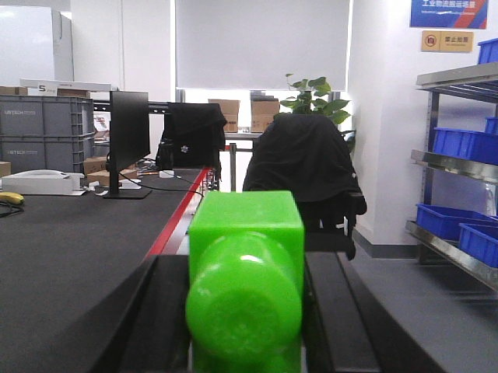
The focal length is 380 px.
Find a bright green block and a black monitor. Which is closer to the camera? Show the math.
Bright green block: at (246, 236), depth ≈ 9.3 cm
Black monitor: at (128, 131), depth ≈ 155.7 cm
Comparison: 9.3 < 155.7
Answer: bright green block
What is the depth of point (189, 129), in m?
2.31
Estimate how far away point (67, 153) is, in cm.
200.1
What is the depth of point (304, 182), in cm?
223.1
